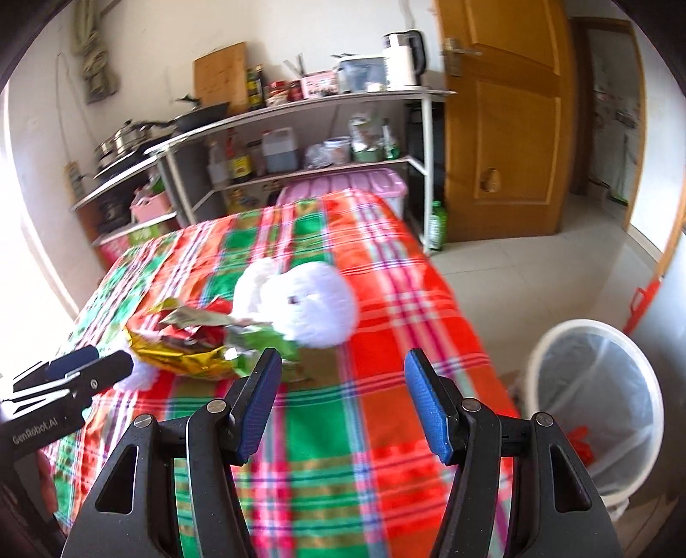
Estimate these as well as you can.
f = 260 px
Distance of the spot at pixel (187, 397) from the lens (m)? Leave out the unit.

0.190

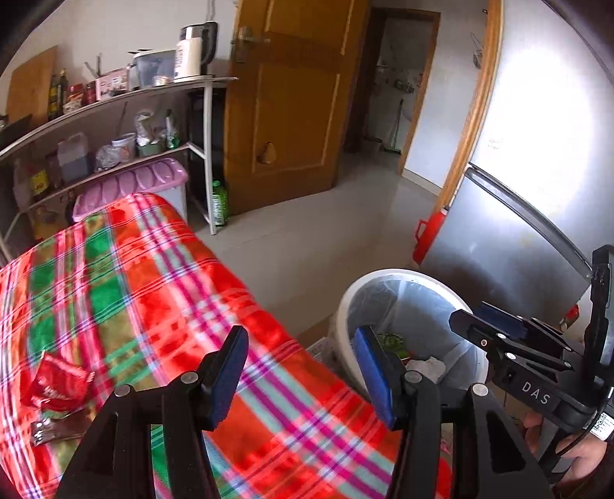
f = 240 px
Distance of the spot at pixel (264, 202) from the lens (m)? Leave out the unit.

1.367

